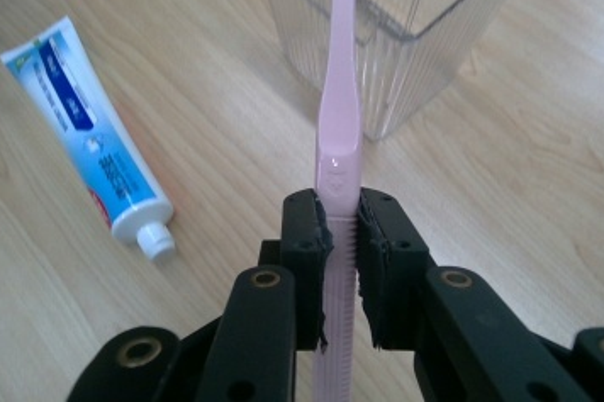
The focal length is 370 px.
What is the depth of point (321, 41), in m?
0.196
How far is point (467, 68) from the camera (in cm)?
25.2
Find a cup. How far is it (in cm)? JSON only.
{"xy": [396, 53], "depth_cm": 15.1}
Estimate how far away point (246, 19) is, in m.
0.279
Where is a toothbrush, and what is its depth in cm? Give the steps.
Location: (336, 165)
Edge pixels: (317, 197), (358, 199)
Span in pixels = sqrt((358 - 317)^2 + (199 - 197)^2) = 41 px
Physical span: about 1.0 cm
Distance = focal length * physical span / span in pixels = 370 * 1.0 / 41 = 9.0 cm
